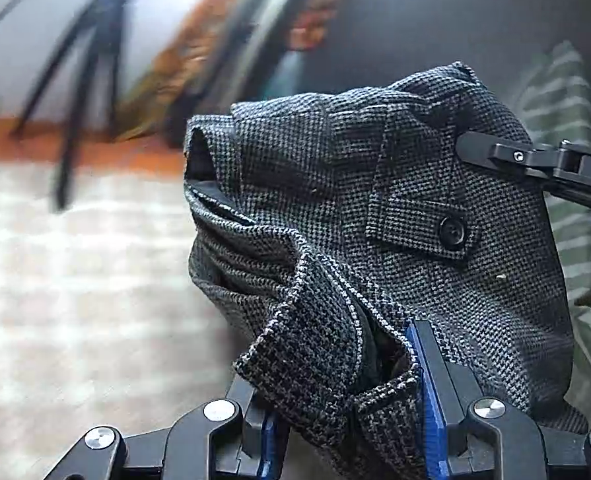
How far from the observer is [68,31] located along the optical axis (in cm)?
27.3

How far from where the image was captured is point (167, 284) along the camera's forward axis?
28.0 centimetres

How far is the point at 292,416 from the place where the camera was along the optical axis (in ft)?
0.29

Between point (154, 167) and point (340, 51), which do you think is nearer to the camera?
point (154, 167)

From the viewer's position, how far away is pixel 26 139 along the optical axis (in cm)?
30.5

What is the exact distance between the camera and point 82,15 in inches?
10.31

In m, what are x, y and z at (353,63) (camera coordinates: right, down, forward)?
(0.072, -0.232, 0.495)

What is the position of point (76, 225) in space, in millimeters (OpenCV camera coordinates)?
(-166, -9, 273)

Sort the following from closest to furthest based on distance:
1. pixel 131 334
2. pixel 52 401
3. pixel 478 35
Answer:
1. pixel 52 401
2. pixel 131 334
3. pixel 478 35

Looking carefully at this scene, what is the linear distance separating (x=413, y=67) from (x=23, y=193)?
20.50 inches

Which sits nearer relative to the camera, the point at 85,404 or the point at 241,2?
the point at 85,404

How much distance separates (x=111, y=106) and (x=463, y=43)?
1.673 feet

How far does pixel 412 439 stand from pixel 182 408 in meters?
0.16

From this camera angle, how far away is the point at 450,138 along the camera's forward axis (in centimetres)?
17.9

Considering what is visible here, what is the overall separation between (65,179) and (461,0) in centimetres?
54.3

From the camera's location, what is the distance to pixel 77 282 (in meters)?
0.24

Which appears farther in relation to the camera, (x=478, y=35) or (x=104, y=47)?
(x=478, y=35)

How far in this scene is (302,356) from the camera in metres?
0.10

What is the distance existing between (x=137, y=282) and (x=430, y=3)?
0.49 metres

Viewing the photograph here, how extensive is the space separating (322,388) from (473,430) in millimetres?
38

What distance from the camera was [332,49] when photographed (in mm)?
465

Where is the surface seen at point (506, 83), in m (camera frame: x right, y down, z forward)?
(0.394, -0.299, 0.652)

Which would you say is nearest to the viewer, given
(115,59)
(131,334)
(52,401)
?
(52,401)
